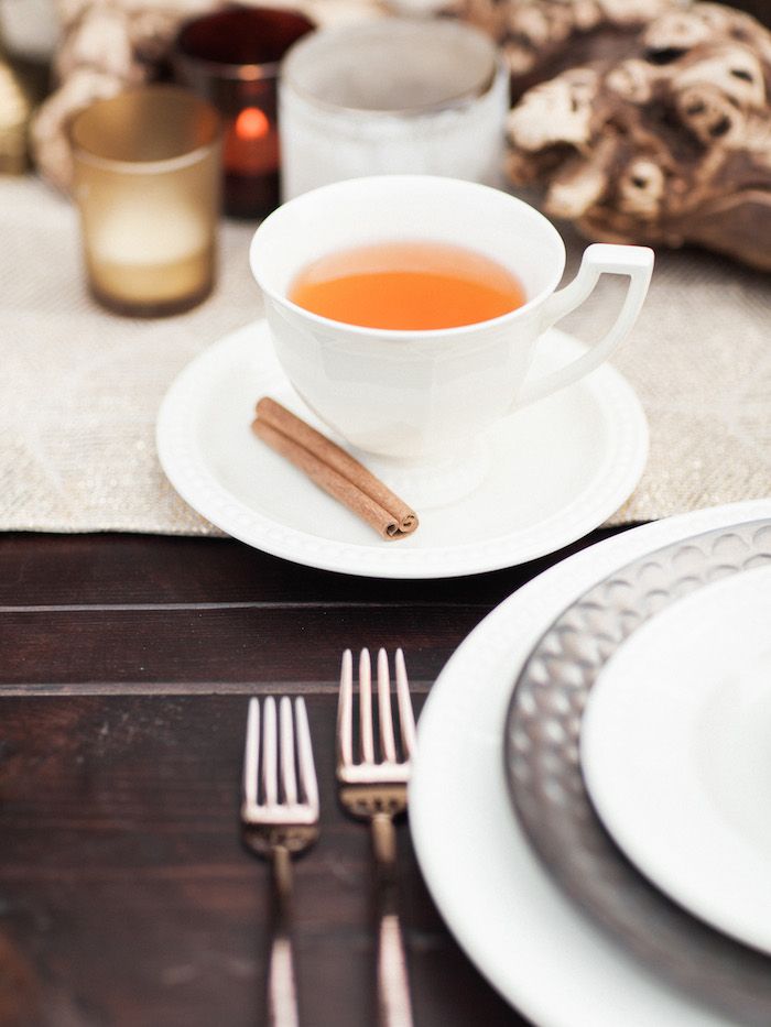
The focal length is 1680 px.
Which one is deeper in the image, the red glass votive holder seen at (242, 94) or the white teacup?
The red glass votive holder
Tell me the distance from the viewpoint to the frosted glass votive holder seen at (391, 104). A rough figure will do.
64 cm
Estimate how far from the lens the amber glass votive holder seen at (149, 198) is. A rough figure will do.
61 cm
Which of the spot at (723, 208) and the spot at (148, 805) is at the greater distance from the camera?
The spot at (723, 208)
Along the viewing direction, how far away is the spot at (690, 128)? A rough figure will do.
60 cm
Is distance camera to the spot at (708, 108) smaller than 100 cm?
Yes
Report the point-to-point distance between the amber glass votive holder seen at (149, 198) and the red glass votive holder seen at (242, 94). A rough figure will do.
8 cm
